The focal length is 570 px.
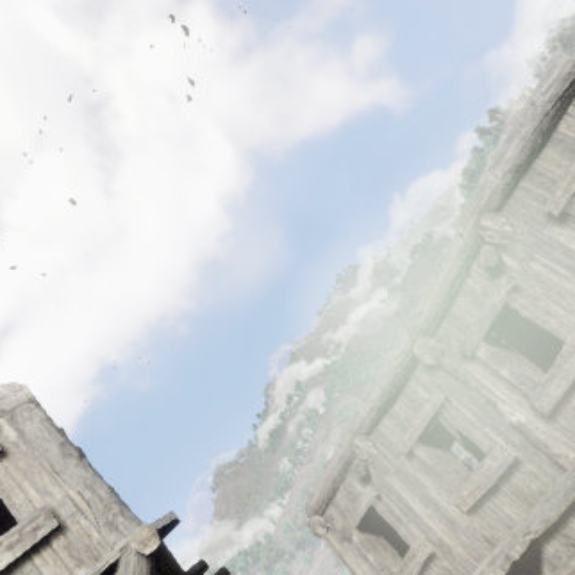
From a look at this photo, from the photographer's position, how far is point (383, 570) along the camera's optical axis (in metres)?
10.0

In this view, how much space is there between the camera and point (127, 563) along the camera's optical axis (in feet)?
21.3

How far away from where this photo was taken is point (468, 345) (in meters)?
8.24

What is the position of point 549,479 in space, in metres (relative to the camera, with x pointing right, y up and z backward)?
(3.60, -2.62, -7.90)

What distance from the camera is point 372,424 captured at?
9683mm

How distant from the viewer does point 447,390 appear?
28.5ft

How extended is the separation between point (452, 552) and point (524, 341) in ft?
11.9

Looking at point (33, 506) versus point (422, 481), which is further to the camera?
point (422, 481)

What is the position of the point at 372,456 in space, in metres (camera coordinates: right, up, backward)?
(1.45, -2.85, -9.79)

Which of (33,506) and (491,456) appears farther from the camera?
(491,456)

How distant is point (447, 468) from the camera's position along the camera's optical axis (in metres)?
8.90

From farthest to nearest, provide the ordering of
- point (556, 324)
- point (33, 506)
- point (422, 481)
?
point (422, 481) → point (556, 324) → point (33, 506)

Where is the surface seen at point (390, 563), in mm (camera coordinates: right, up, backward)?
(1787, -4756, -10019)

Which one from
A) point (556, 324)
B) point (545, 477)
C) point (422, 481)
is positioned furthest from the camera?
point (422, 481)

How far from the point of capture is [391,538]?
36.8 feet

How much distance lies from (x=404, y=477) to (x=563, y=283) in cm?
419

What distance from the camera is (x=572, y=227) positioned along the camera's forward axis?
709cm

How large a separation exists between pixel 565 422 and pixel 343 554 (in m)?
5.04

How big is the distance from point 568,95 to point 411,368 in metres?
4.47

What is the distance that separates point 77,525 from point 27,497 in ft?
2.39

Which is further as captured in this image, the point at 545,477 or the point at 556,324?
the point at 545,477

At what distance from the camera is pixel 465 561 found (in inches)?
353

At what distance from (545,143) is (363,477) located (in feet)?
20.3
